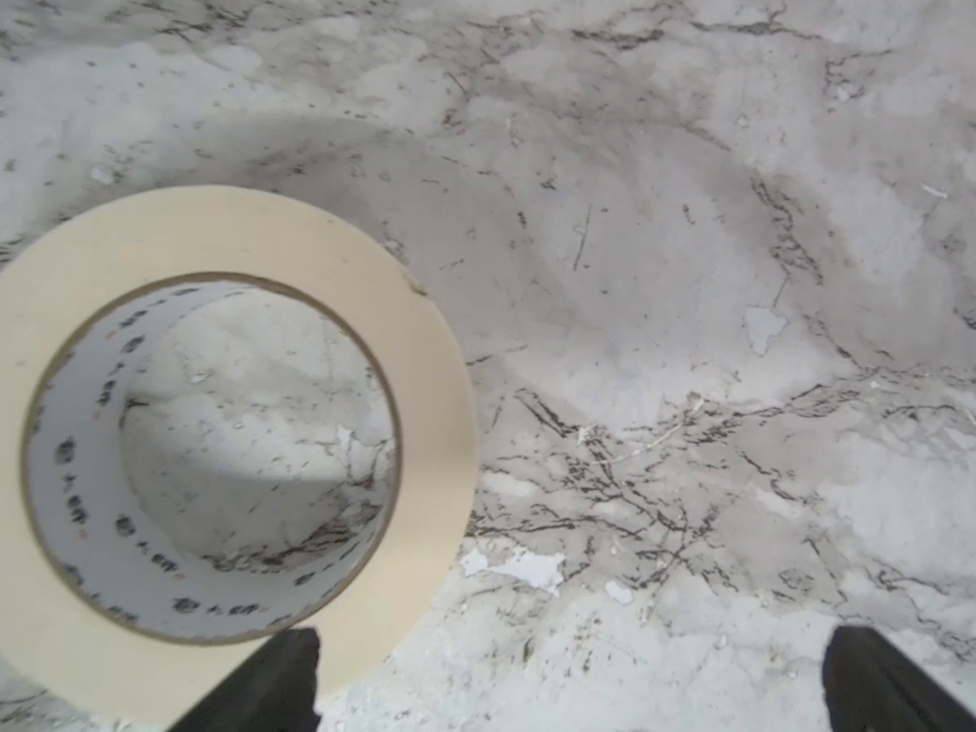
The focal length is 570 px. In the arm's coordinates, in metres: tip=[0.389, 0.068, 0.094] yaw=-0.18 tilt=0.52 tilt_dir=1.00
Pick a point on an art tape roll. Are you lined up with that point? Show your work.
Art tape roll: at (131, 628)
Going straight down, the gripper lands at: (499, 524)
Error right in the image ≈ -0.086 m
Error up in the image ≈ -0.008 m
Image right, in the arm's axes = (cos(yaw), sin(yaw)) = (cos(-0.18), sin(-0.18)) = (0.984, -0.179)
Image up, in the arm's axes = (-sin(yaw), cos(yaw)) = (0.179, 0.984)
Move = error right × image right + error up × image up = -0.086 × (0.984, -0.179) + (-0.008) × (0.179, 0.984) = (-0.086, 0.008) m
Goal = tip + move = (0.389, 0.068) + (-0.086, 0.008) = (0.303, 0.076) m
Length of the move = √((-0.086)² + 0.008²) = 0.086 m
Lined up (within 0.02 m)? 0.086 ≥ 0.02, so no
